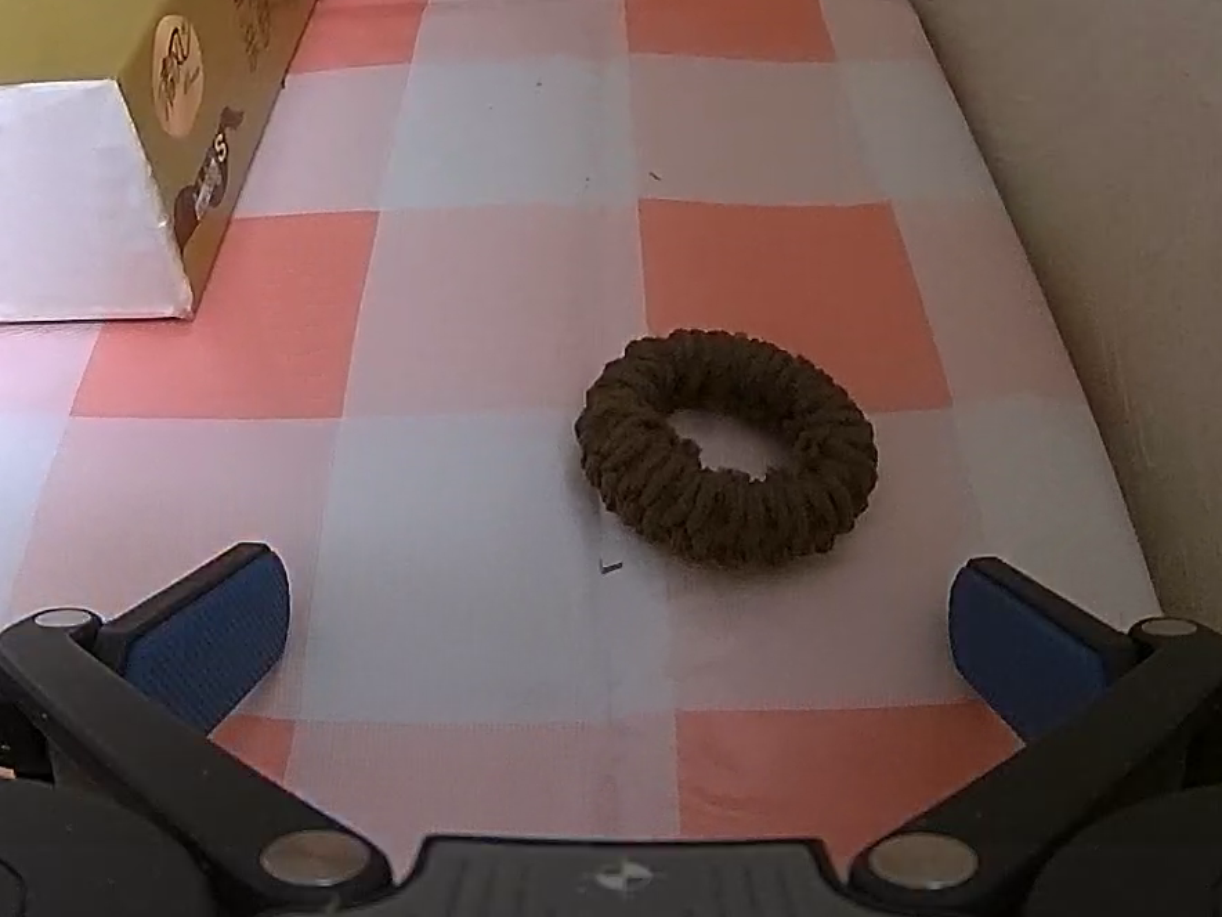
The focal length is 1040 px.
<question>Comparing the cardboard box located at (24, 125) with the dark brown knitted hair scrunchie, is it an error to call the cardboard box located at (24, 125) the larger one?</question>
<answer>No</answer>
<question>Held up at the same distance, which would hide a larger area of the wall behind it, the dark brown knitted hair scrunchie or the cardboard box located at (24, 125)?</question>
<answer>The cardboard box</answer>
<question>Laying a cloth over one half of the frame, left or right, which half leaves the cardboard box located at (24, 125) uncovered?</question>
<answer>Right</answer>
